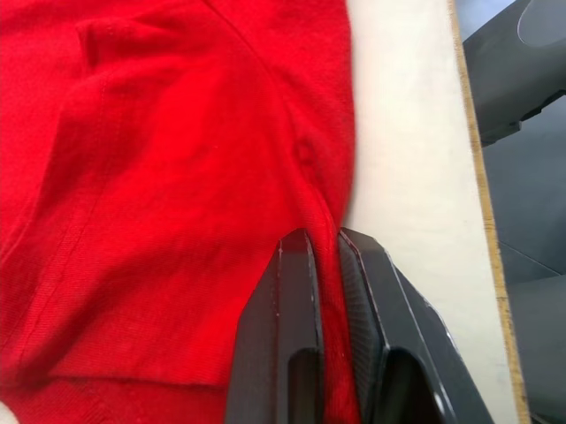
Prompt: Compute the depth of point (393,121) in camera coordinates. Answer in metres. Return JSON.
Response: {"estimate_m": 0.110}

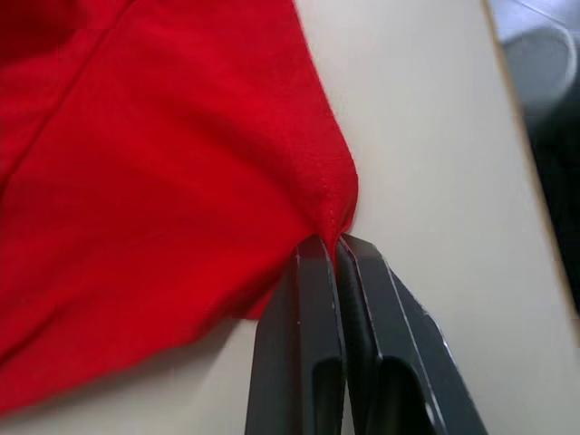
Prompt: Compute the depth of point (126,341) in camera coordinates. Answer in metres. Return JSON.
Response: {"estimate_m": 0.093}

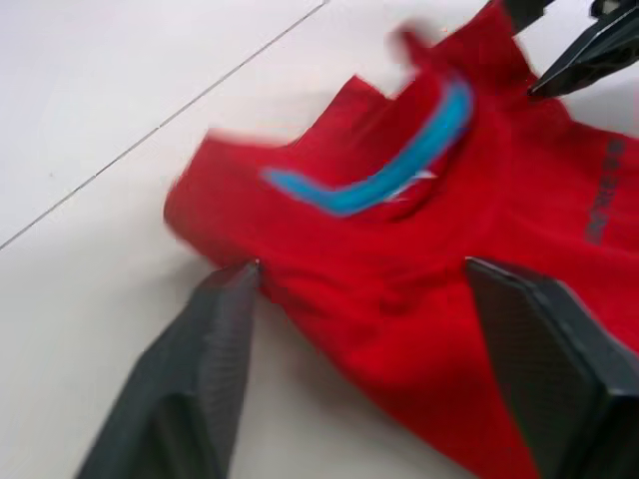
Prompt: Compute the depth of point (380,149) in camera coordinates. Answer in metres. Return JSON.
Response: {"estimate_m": 0.153}

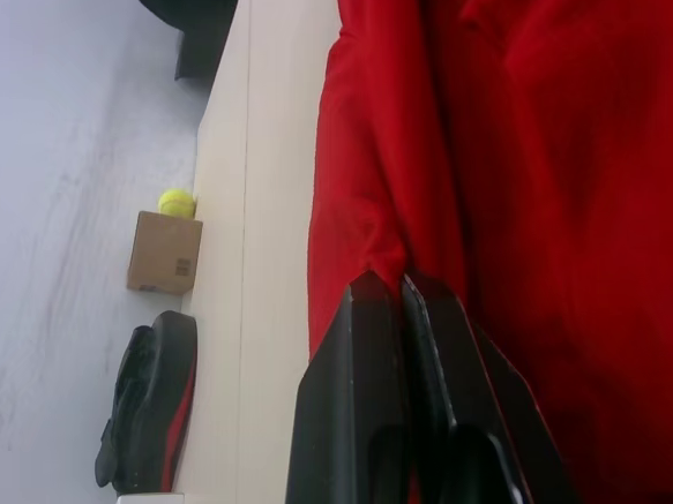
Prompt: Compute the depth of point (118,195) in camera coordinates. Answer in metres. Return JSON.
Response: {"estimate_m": 0.762}

